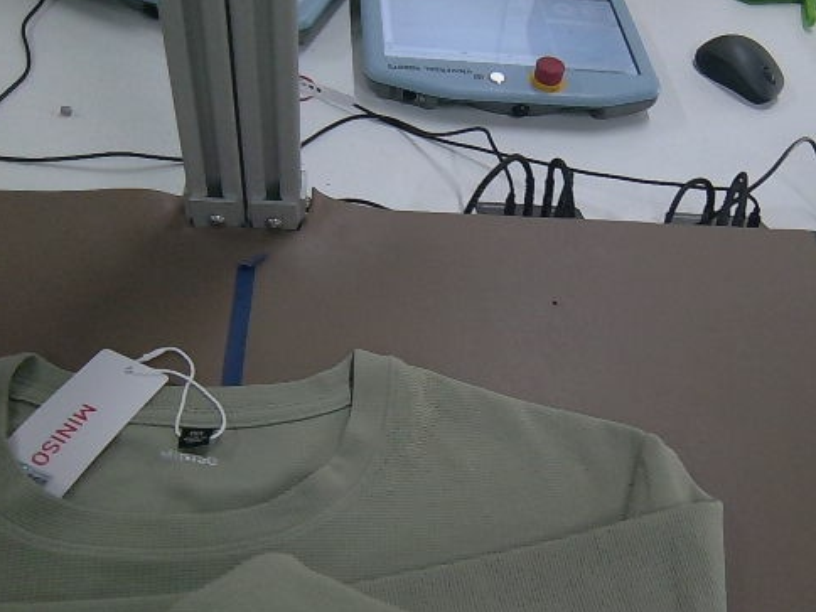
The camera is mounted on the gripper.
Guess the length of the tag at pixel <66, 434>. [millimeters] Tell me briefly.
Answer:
around 73 millimeters
